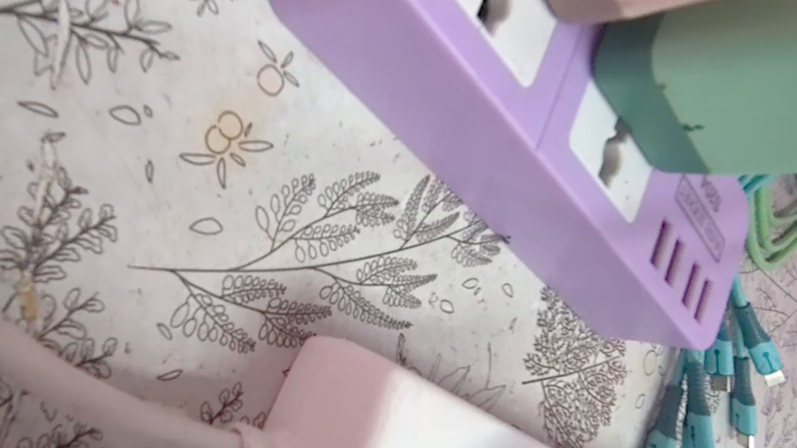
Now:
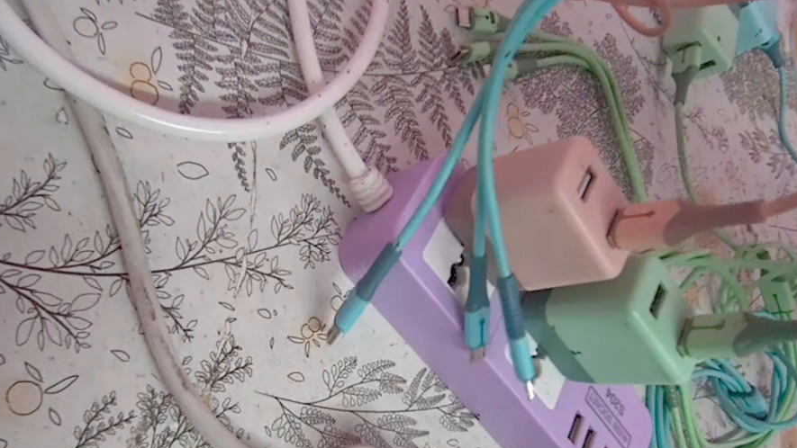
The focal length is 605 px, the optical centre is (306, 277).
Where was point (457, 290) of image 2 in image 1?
[492, 29]
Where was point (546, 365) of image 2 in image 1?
[627, 152]
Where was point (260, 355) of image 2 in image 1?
[129, 199]
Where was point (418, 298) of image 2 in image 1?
[424, 50]
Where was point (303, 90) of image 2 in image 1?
out of view
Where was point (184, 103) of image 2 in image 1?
out of view
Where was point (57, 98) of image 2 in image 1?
out of view
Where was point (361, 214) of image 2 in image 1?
out of view
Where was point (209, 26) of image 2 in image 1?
out of view
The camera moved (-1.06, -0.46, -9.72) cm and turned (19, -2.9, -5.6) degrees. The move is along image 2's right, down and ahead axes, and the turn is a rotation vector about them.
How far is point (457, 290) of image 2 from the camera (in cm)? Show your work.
Match in image 1: (492, 29)
Lens distortion: small, but non-square pixels can throw off triangulation
Depth: about 21.7 cm
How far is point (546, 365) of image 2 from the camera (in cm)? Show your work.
Match in image 1: (627, 152)
Lens distortion: small
Corrected for the turn = (627, 152) rotated by (-19, 2.9, 5.6) degrees = (667, 388)
Shift in x = 667 - 546 = 121 px
Pixels from centre = 667 - 306 = 361 px
Depth = (focal length * move right - pixels from centre * move ahead) / shift = (605 * (-1.06) - 361 * (-9.72)) / 121 = (-641.3 - (-3508.92)) / 121 = 2867.62 / 121 = 23.7 cm
